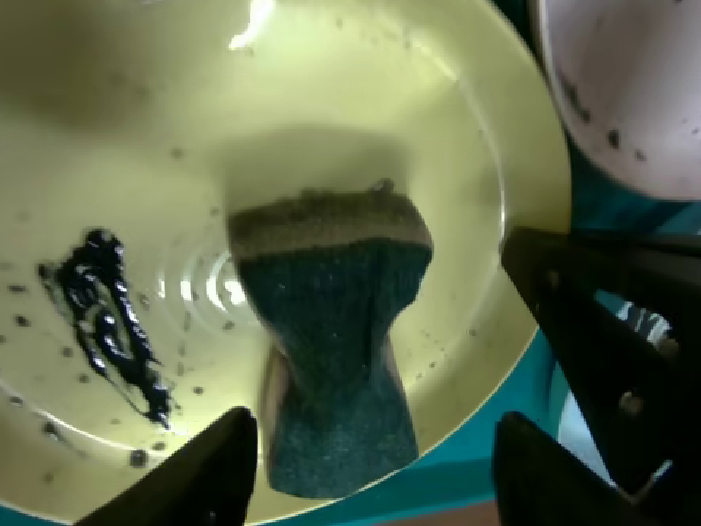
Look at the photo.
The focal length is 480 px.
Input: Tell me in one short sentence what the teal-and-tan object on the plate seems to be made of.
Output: It seems to be made of soft sponge or foam.
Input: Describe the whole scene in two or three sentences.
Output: A dark teal and tan sponge rests on a yellowish plate that has a glossy black smear and scattered dark specks on it. Part of a pale dish, also specked, is visible at the upper right, and the surface underneath is teal. Black gripper parts reach in from the right and bottom of the view.
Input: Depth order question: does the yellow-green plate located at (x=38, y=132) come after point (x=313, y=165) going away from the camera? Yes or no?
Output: No
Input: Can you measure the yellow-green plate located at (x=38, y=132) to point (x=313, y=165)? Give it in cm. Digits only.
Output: 6.4
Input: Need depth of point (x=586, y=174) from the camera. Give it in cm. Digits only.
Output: 16.3
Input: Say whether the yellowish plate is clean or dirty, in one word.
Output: Dirty
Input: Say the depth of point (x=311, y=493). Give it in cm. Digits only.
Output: 15.1
